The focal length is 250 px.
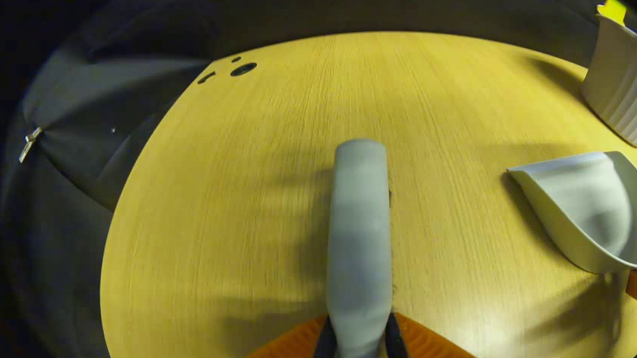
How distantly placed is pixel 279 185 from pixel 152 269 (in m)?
0.177

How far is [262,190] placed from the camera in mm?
224

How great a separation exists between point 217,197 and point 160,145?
203 millimetres

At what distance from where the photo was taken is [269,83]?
353 millimetres

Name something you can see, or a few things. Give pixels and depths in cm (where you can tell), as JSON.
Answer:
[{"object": "dustpan", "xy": [600, 215]}, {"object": "small broom", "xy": [359, 234], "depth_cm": 12.6}]

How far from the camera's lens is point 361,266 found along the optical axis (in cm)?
11.6

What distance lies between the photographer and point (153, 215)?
244mm

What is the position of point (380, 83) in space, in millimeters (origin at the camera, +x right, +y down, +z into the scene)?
(77, -147, 297)

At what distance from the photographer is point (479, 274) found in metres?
0.139

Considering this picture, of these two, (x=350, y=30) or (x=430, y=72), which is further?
(x=350, y=30)

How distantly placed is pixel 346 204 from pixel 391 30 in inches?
20.15

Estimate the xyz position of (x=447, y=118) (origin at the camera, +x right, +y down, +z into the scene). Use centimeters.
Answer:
(14.0, -8.3, 23.9)

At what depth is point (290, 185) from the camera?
8.66 inches

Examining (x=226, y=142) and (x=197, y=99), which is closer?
(x=226, y=142)

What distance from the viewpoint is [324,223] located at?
7.50 inches

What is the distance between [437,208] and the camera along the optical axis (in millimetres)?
179

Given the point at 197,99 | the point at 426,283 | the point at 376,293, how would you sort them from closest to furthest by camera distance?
1. the point at 376,293
2. the point at 426,283
3. the point at 197,99

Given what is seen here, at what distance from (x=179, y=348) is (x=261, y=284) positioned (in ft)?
0.405
